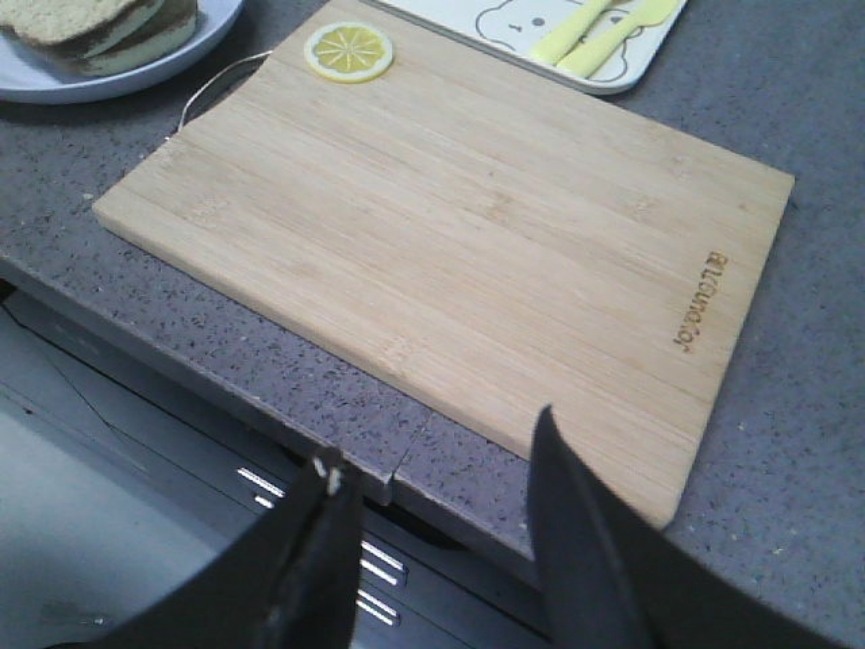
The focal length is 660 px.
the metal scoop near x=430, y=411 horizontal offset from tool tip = No metal scoop in this image
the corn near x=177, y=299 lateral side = Corn not found
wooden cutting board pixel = x=460, y=230
